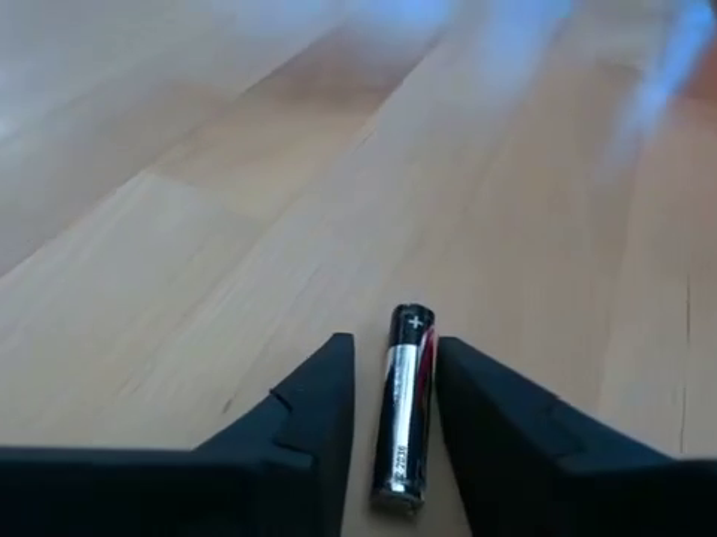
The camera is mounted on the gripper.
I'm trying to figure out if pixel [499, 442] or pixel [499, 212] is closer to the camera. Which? Pixel [499, 442]
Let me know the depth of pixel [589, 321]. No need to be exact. 0.10 m
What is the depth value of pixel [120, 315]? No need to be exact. 0.08 m
